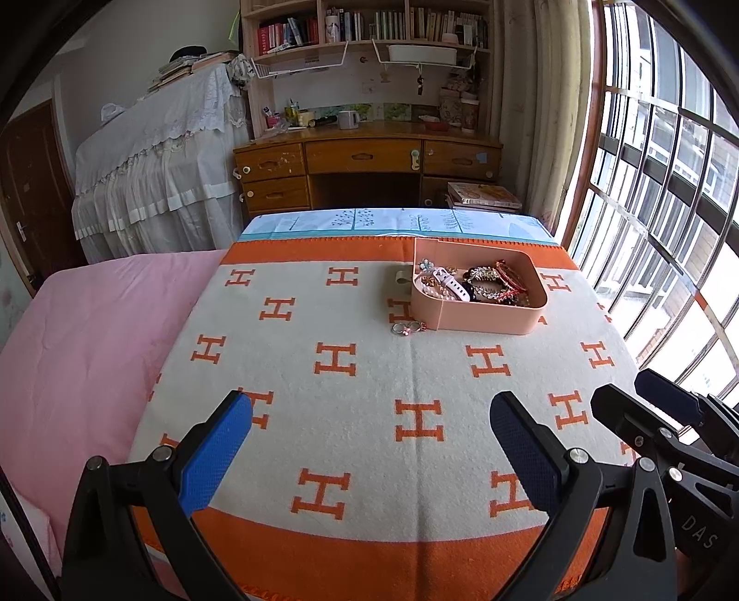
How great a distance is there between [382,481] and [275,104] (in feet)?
5.93

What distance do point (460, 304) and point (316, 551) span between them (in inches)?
11.24

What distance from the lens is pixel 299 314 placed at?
0.37m

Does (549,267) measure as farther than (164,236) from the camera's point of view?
No

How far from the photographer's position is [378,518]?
193 millimetres

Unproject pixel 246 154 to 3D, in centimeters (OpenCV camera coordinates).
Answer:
(-54.0, -71.0, 104.2)

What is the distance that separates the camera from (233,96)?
984mm

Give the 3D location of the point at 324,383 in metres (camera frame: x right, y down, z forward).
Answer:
(-0.046, 0.073, 0.293)

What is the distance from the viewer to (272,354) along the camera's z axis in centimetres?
32.1

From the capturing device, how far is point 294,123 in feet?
4.12

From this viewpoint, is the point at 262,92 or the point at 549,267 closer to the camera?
the point at 549,267

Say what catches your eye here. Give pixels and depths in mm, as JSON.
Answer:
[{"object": "white watch strap", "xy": [450, 287], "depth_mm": 313}, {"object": "orange-and-cream H-patterned blanket", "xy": [350, 416], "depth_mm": 265}, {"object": "pink ornament", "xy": [407, 328], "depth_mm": 333}, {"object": "wooden desk", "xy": [364, 156], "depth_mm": 1049}, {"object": "pink tray", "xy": [489, 318], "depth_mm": 312}, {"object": "jewelry", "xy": [480, 285], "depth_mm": 380}]

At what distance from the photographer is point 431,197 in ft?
3.75

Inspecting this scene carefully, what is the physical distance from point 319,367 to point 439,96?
1599 millimetres

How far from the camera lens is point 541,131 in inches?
24.09

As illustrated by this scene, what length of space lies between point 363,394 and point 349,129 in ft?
4.00

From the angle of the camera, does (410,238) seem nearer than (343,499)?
No

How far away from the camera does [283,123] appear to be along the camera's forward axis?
1.25m
